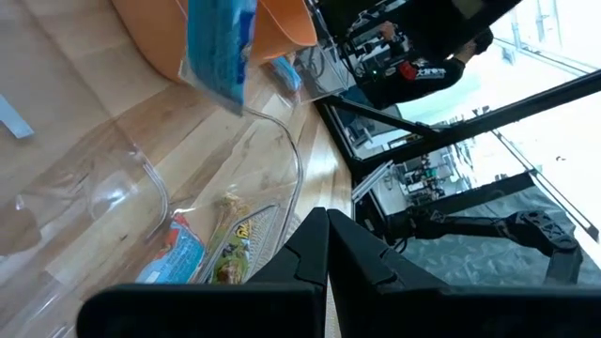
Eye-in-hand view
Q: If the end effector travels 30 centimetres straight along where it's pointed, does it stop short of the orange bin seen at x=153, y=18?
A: no
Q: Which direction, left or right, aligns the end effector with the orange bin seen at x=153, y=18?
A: left
